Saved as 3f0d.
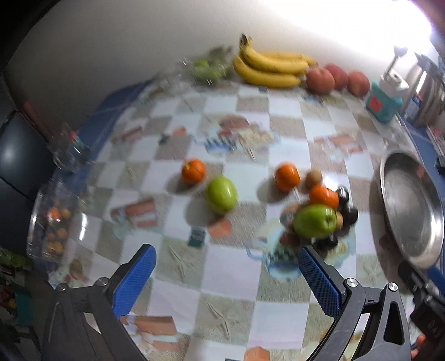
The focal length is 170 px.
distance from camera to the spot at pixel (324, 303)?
66 mm
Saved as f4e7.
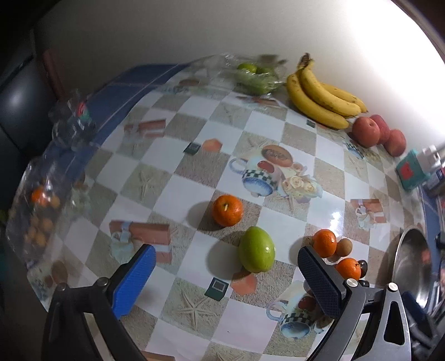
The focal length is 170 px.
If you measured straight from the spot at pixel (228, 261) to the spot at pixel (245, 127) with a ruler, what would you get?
221 mm
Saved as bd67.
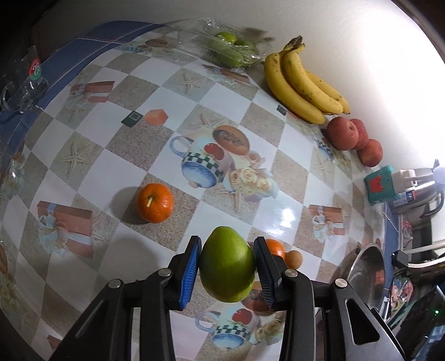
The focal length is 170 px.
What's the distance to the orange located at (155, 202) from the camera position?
140 mm
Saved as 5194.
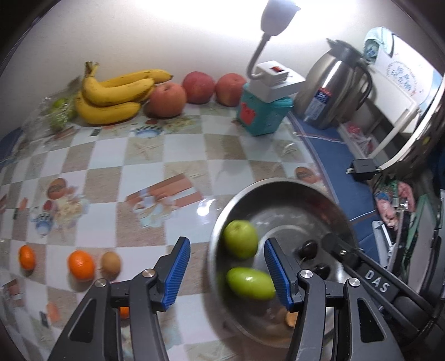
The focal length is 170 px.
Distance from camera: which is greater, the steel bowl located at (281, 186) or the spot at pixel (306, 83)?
The spot at pixel (306, 83)
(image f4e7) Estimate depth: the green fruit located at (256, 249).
164 mm
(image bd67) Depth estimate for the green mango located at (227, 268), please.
94 mm
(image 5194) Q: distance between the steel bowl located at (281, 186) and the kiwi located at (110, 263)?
238 mm
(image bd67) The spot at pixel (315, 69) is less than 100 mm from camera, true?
No
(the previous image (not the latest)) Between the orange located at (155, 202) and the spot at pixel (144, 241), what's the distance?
47 mm
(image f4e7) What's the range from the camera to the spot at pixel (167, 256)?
188 mm
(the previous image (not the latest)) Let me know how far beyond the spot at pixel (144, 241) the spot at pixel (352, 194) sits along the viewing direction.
131 mm
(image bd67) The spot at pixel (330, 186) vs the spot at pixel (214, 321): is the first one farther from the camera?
Yes
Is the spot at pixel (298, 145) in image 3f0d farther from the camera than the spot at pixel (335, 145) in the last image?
No
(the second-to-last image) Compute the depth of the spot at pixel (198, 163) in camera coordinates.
194 mm
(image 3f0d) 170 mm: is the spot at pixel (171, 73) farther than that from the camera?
Yes
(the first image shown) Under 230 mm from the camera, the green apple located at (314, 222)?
Yes
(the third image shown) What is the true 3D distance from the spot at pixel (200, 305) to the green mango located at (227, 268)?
99 mm
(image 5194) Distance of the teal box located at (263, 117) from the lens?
275 mm
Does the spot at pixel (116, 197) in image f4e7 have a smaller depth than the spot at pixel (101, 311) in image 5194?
No
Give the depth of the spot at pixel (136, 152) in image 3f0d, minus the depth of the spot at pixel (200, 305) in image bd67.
147 mm
